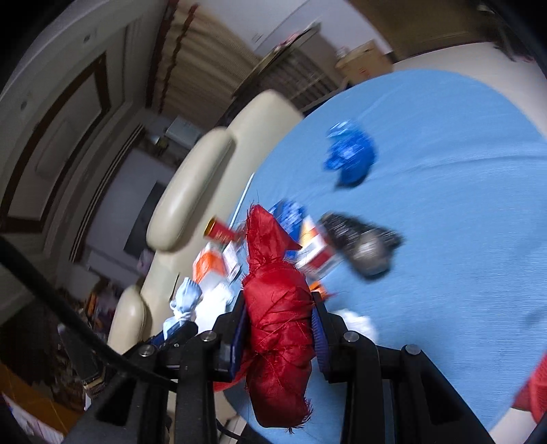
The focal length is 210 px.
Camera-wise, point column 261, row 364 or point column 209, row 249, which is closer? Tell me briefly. Point column 261, row 364.
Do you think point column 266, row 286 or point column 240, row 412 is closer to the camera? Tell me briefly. Point column 266, row 286 is closest.
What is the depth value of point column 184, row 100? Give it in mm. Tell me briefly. Looks like 3049 millimeters.
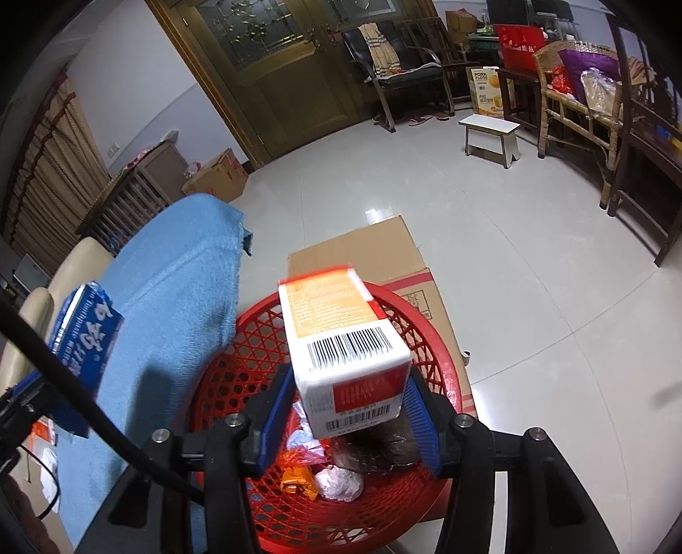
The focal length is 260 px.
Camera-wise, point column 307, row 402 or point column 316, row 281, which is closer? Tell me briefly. Point column 307, row 402.
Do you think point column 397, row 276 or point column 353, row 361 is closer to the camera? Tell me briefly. Point column 353, row 361 is closest.
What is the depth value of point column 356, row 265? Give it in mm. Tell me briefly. Looks like 413 millimeters.
